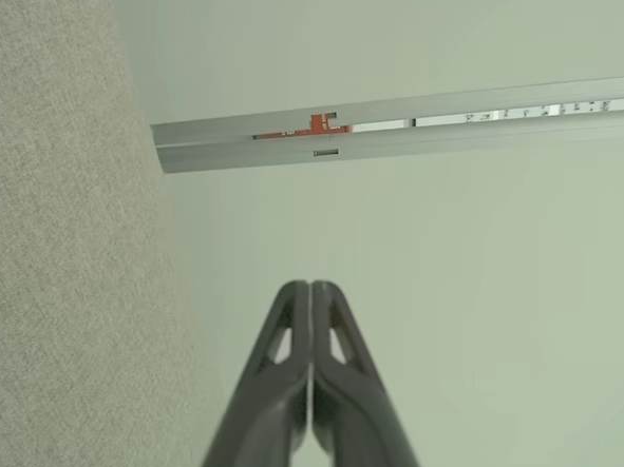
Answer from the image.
Which is nearer to the camera, would you say: the point at (137,436) or the point at (598,94)?
the point at (137,436)
How far is the point at (584,211) from me, looking through this camera? Roughly is fine. Don't use digits.
seven hundred seventy-seven millimetres
depth of the point at (144,63)
Roughly is fine. Don't use digits.
six hundred ninety-eight millimetres
Given the point at (513,299) and the point at (86,440), return the one closer to the camera.
the point at (86,440)
